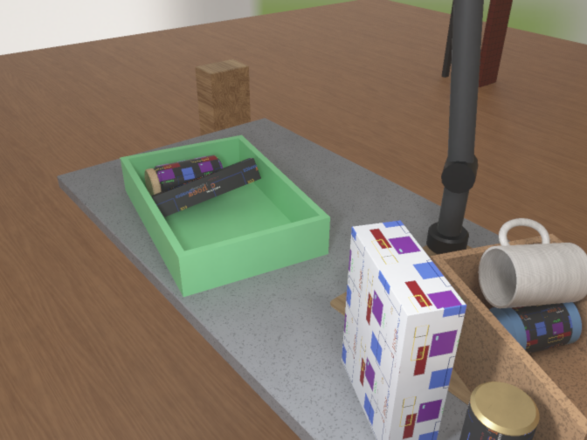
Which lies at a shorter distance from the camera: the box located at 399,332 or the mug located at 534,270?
box
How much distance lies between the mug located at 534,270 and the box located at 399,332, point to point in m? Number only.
0.246
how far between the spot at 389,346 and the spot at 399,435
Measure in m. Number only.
0.115
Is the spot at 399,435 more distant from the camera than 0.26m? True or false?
true
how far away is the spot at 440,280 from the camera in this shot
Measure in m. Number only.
0.568
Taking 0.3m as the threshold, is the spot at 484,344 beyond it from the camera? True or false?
true
